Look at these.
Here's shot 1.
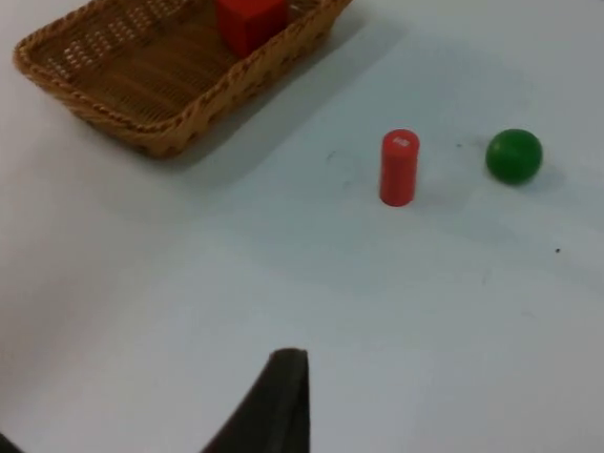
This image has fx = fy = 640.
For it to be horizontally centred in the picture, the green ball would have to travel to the left.
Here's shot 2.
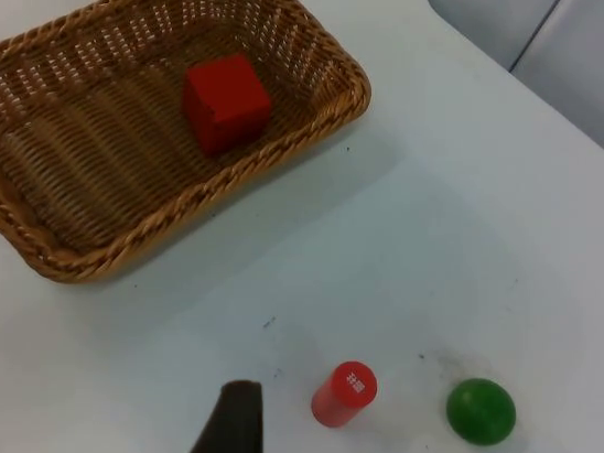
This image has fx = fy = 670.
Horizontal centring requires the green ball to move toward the left.
